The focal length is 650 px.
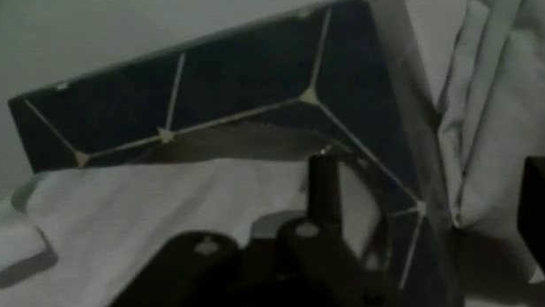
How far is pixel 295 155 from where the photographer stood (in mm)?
173

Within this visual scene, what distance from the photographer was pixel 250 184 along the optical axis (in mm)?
175

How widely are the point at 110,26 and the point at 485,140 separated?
0.186 metres

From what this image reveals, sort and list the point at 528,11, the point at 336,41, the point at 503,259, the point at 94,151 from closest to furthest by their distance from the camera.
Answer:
the point at 336,41 → the point at 94,151 → the point at 528,11 → the point at 503,259

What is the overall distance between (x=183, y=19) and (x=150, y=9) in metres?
0.017

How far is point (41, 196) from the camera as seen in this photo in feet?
0.547

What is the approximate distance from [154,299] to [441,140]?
15.6 centimetres

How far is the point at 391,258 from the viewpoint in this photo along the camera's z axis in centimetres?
17.9

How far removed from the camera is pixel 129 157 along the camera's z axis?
18.0 cm

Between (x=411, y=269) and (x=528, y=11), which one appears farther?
(x=528, y=11)

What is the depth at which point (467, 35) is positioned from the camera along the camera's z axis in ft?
0.801

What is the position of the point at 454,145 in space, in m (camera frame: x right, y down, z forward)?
(0.067, -0.003, 0.234)

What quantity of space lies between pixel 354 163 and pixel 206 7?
15.7 centimetres

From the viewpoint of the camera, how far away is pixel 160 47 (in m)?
0.310

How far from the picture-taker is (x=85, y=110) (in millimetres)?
180

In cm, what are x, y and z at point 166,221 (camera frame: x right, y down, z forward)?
(-2.7, 1.8, 16.9)

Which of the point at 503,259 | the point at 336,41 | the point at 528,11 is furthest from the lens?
the point at 503,259

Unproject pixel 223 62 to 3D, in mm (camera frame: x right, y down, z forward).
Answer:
(-13, -24, 169)

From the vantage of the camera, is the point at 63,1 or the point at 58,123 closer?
the point at 58,123

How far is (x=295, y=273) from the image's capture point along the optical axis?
0.114 m

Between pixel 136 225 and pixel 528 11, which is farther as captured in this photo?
pixel 528 11

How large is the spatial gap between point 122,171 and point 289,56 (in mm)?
53

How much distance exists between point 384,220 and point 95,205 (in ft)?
0.249
